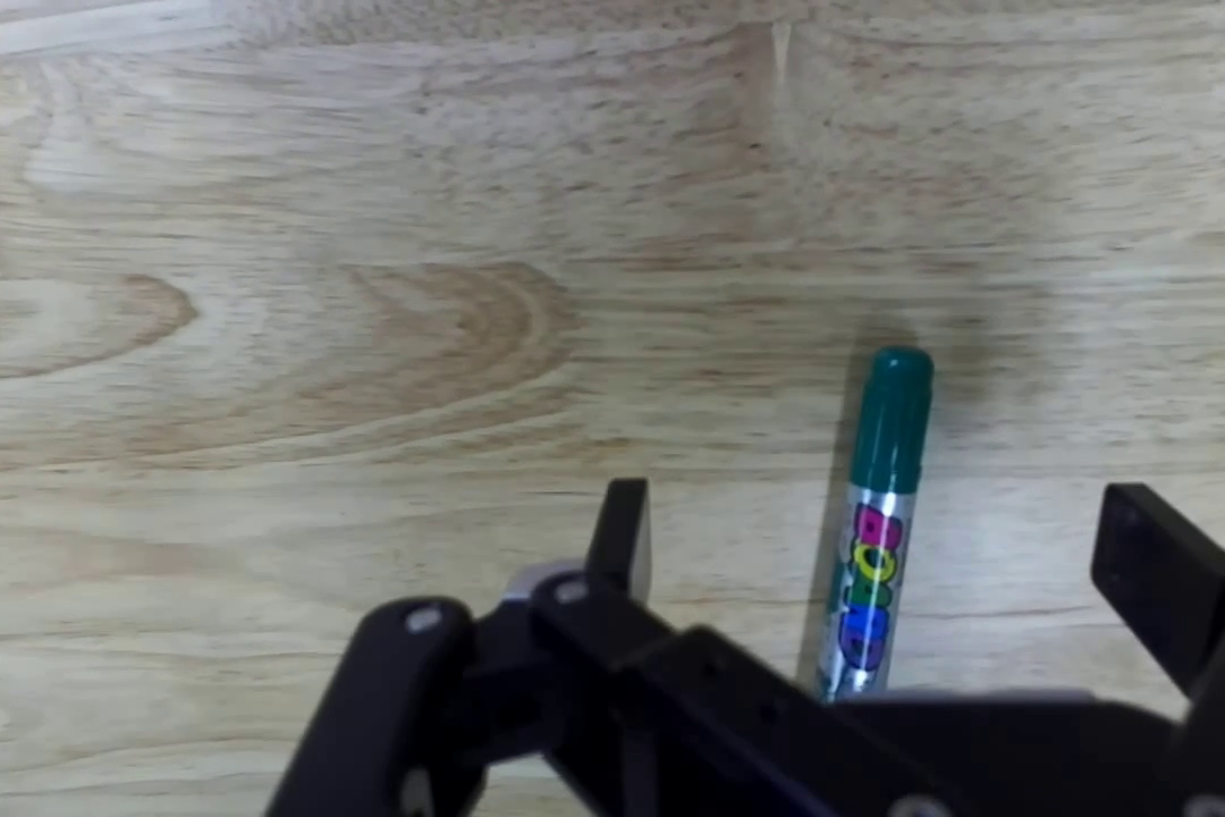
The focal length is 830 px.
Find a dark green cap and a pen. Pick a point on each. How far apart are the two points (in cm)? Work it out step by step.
Dark green cap: pixel (901, 376), depth: about 19.5 cm
Pen: pixel (885, 466), depth: about 19.7 cm
Offset across the image: about 2.2 cm
Depth offset = 19.7 - 19.5 = 0.2 cm
Straight-line distance = sqrt(offset across the image^2 + depth offset^2) = sqrt(2.2^2 + 0.2^2) = 2.2 cm
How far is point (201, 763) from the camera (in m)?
0.244
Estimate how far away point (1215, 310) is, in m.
0.200
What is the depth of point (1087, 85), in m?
0.189
